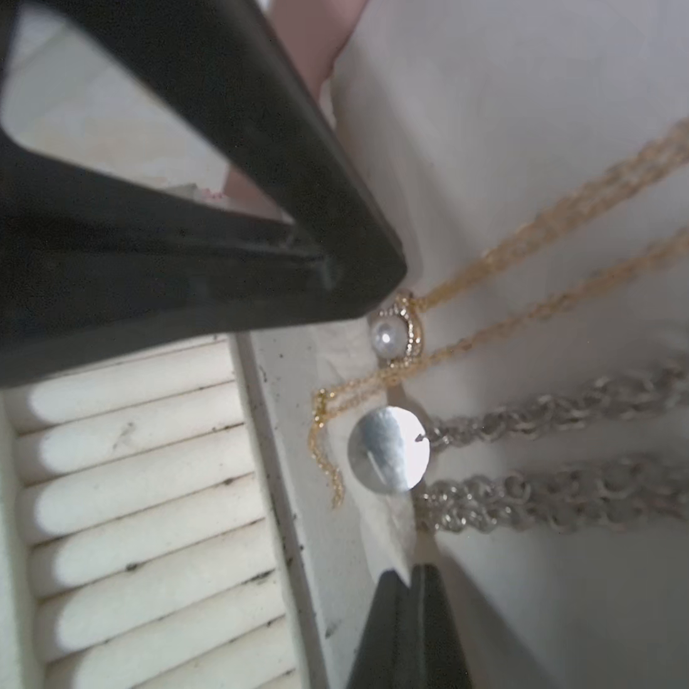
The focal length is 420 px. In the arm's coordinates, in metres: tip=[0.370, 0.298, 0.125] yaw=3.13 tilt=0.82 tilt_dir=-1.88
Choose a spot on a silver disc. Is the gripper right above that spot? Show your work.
Silver disc: pixel (388, 451)
Going straight down, the gripper lands at: (377, 560)
Offset right in the image ≈ -0.006 m (measured in the arm's xy plane; from this camera angle, the point appears right of the landing spot)
Offset up in the image ≈ 0.025 m
Image right, in the arm's axes = (cos(yaw), sin(yaw)) = (cos(3.13), sin(3.13)) = (-1.000, 0.012)
Image up, in the arm's axes = (-sin(yaw), cos(yaw)) = (-0.012, -1.000)
Move = offset right · image right + offset up · image up = -0.006 · (-1.000, 0.012) + 0.025 · (-0.012, -1.000) = (0.006, -0.025) m
Goal = tip + move = (0.370, 0.298) + (0.006, -0.025) = (0.376, 0.273) m
Length of the move = √(0.006² + (-0.025)²) = 0.026 m
Lined up (within 0.02 m)? 0.026 ≥ 0.02, so no
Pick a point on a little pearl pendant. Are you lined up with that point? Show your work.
Little pearl pendant: pixel (397, 333)
Going straight down, the gripper lands at: (377, 560)
Offset right in the image ≈ -0.006 m (measured in the arm's xy plane; from this camera angle, the point appears right of the landing spot)
Offset up in the image ≈ 0.049 m
Image right, in the arm's axes = (cos(yaw), sin(yaw)) = (cos(3.13), sin(3.13)) = (-1.000, 0.012)
Image up, in the arm's axes = (-sin(yaw), cos(yaw)) = (-0.012, -1.000)
Move = offset right · image right + offset up · image up = -0.006 · (-1.000, 0.012) + 0.049 · (-0.012, -1.000) = (0.005, -0.049) m
Goal = tip + move = (0.370, 0.298) + (0.005, -0.049) = (0.375, 0.249) m
Length of the move = √(0.005² + (-0.049)²) = 0.049 m
Lined up (within 0.02 m)? 0.049 ≥ 0.02, so no
